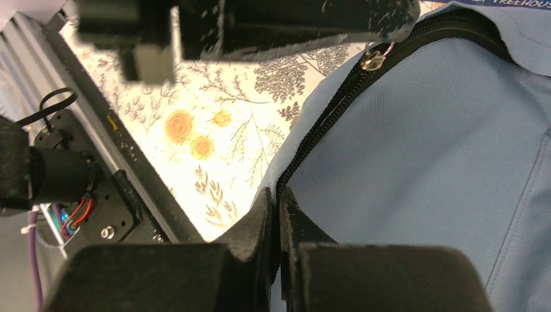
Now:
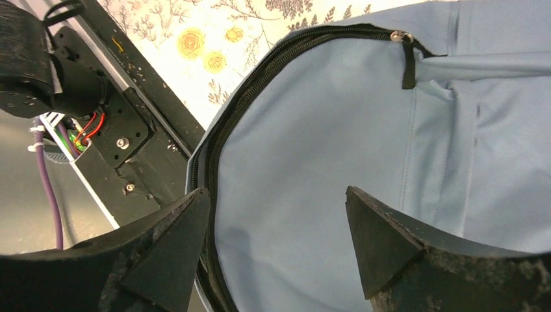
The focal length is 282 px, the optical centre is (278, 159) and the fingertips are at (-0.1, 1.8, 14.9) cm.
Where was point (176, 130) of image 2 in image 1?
[165, 215]
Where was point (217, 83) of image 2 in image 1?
[204, 171]
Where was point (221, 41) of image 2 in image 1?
[209, 125]
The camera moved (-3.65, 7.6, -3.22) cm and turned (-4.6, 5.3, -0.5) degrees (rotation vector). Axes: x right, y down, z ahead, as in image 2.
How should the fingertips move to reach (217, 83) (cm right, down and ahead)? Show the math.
Same point in image 1: (204, 171)
Lens distortion: small
With the camera's turn undone = (204, 171) rotated by (4.6, -5.3, 0.5) degrees = (175, 148)
Shift in y = 148 - 83 = 65 px
Pixels from centre = 148 - 159 = -11 px
Depth = (focal length · move down - pixels from centre · move ahead) / shift = (282 · 7.6 - (-11) · (-3.22)) / 65 = (2143.2 - 35.42) / 65 = 2107.78 / 65 = 32.4 cm
Right of the camera = (x - centre x) · depth / focal length = (217 - 278) · 32.4 / 282 = -7.0 cm
Down from the camera = (y - centre y) · depth / focal length = (83 - 159) · 32.4 / 282 = -8.7 cm
Offset = (right, down, depth) - fingertips = (-7.0, -8.7, 32.4) - (-0.1, 1.8, 14.9) = (-6.9, -10.5, 17.5) cm
If I closed now, would that point be between the fingertips? no
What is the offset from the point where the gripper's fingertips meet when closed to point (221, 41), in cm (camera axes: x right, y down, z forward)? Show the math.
Same point in image 1: (209, 125)
Lens distortion: small
With the camera's turn undone = (209, 125) rotated by (4.6, -5.3, 0.5) degrees = (180, 100)
Shift in y = 100 - 41 = 59 px
Pixels from centre = 100 - 159 = -59 px
Depth = (focal length · move down - pixels from centre · move ahead) / shift = (282 · 7.6 - (-59) · (-3.22)) / 59 = (2143.2 - 189.98) / 59 = 1953.22 / 59 = 33.1 cm
Right of the camera = (x - centre x) · depth / focal length = (221 - 278) · 33.1 / 282 = -6.7 cm
Down from the camera = (y - centre y) · depth / focal length = (41 - 159) · 33.1 / 282 = -13.9 cm
Offset = (right, down, depth) - fingertips = (-6.7, -13.9, 33.1) - (-0.1, 1.8, 14.9) = (-6.6, -15.7, 18.2) cm
If I closed now, would that point be between the fingertips? no
